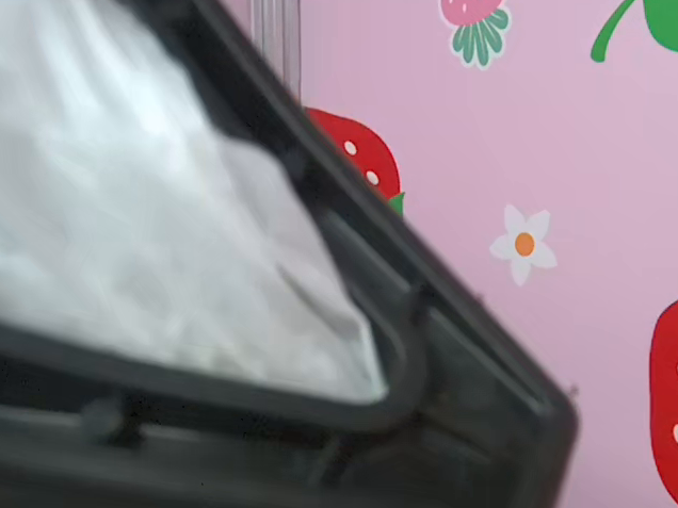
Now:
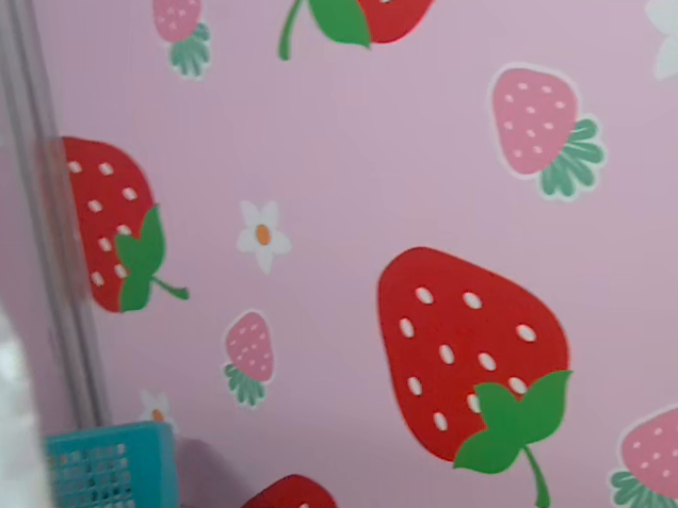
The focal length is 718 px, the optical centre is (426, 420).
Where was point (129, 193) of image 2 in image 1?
[372, 177]
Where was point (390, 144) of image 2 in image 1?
out of view
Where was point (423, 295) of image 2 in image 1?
out of view
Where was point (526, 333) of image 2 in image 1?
out of view
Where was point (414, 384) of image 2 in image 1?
out of view
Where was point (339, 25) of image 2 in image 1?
out of view
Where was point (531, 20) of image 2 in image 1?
out of view
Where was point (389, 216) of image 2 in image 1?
out of view
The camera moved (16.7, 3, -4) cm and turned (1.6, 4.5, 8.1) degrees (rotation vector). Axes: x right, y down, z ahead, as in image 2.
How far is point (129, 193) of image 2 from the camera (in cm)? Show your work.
Same point in image 1: (372, 177)
Lens distortion: small, but non-square pixels can throw off triangulation
Depth by eye ≈ 73.4 cm
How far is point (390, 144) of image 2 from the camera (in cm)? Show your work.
Same point in image 1: out of view, so can't triangulate
Depth by eye ≈ 56.7 cm
